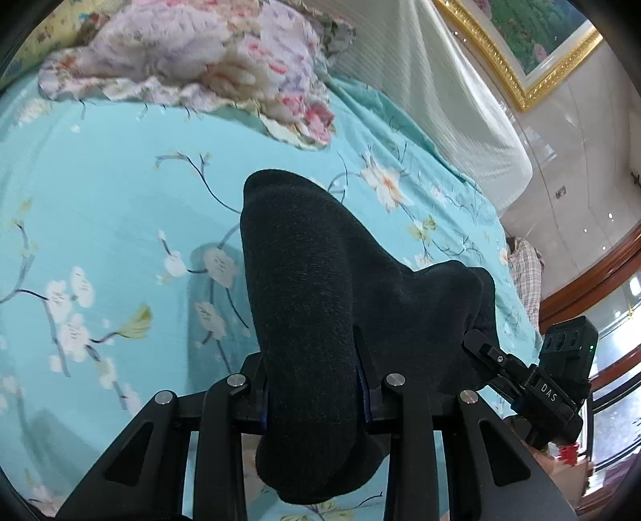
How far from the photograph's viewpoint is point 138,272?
0.447 feet

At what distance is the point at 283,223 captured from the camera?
0.115m

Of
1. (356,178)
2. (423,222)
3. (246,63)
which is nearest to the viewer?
(246,63)

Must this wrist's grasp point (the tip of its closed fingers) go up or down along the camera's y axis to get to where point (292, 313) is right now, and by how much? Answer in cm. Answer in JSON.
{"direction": "up", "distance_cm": 1.8}

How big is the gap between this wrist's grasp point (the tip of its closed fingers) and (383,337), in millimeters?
42

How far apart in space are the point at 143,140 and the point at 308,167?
0.653 feet

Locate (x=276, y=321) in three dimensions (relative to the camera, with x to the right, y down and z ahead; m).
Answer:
(-0.015, 0.020, 0.093)

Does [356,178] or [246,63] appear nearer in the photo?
[246,63]

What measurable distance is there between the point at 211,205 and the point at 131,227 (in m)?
0.072

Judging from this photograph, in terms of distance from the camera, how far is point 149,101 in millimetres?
190

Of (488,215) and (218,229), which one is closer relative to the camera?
(218,229)

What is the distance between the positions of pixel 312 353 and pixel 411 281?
0.115 metres

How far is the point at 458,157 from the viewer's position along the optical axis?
573 mm

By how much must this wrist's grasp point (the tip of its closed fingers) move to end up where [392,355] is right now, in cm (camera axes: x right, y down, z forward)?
(4.6, 1.6, 0.4)

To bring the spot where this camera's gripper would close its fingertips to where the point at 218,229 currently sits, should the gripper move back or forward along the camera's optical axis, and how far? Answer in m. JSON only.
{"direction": "forward", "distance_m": 0.058}

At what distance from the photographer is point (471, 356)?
165mm

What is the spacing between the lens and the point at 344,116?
1.226 feet

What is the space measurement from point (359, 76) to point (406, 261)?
38.4cm

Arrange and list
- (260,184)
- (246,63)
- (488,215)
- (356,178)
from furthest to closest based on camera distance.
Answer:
(488,215), (356,178), (246,63), (260,184)

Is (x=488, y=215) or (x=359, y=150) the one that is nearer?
(x=359, y=150)

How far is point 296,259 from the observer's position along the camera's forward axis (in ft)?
0.342

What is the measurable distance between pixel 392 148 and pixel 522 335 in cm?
57.3

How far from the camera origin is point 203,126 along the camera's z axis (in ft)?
0.729

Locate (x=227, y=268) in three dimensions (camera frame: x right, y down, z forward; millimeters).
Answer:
(-66, -1, 180)

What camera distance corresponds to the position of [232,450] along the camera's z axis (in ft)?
0.163

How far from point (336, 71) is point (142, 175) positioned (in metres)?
0.417

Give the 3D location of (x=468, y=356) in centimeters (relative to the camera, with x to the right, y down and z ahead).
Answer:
(12.5, 7.2, 16.5)
